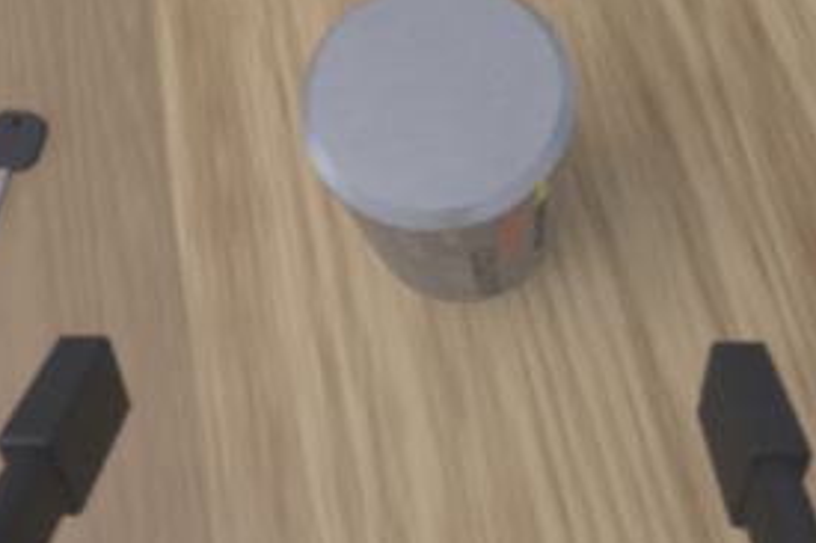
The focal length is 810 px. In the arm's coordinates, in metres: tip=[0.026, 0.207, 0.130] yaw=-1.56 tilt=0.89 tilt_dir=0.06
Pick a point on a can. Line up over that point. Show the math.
Can: at (443, 132)
Going straight down, the gripper lands at: (474, 421)
Gap right in the image ≈ 0.000 m
Gap up in the image ≈ 0.066 m
Image right, in the arm's axes = (cos(yaw), sin(yaw)) = (cos(-1.56), sin(-1.56)) = (0.011, -1.000)
Image up, in the arm's axes = (-sin(yaw), cos(yaw)) = (1.000, 0.011)
Move = gap right * image right + gap up * image up = 0.000 * (0.011, -1.000) + 0.066 * (1.000, 0.011) = (0.066, 0.001) m
Target = tip + move = (0.026, 0.207) + (0.066, 0.001) = (0.092, 0.208) m
Length of the move = sqrt(0.066^2 + 0.001^2) = 0.066 m
Lined up already (within 0.02 m)? 0.066 >= 0.02, so no
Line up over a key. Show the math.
Key: at (7, 155)
Going straight down, the gripper lands at: (474, 421)
Gap right in the image ≈ -0.196 m
Gap up in the image ≈ 0.106 m
Image right, in the arm's axes = (cos(yaw), sin(yaw)) = (cos(-1.56), sin(-1.56)) = (0.011, -1.000)
Image up, in the arm's axes = (-sin(yaw), cos(yaw)) = (1.000, 0.011)
Move = gap right * image right + gap up * image up = -0.196 * (0.011, -1.000) + 0.106 * (1.000, 0.011) = (0.104, 0.197) m
Target = tip + move = (0.026, 0.207) + (0.104, 0.197) = (0.130, 0.404) m
Length of the move = sqrt(0.104^2 + 0.197^2) = 0.223 m
Lined up already (within 0.02 m)? 0.223 >= 0.02, so no
